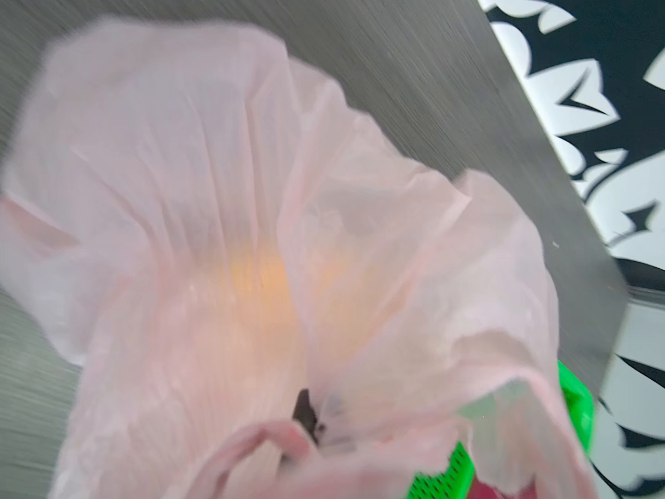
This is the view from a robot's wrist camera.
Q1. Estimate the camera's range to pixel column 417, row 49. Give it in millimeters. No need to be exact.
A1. around 341mm

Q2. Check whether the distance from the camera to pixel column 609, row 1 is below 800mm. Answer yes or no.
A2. yes

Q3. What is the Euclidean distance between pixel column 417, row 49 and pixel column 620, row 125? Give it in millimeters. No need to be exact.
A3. around 367mm

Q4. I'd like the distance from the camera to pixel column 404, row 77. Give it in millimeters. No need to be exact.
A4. around 336mm

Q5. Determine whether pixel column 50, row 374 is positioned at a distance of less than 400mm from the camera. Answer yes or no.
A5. yes

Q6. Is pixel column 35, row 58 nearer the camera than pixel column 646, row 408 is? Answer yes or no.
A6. yes

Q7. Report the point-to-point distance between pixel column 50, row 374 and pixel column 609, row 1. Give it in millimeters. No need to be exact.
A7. around 639mm

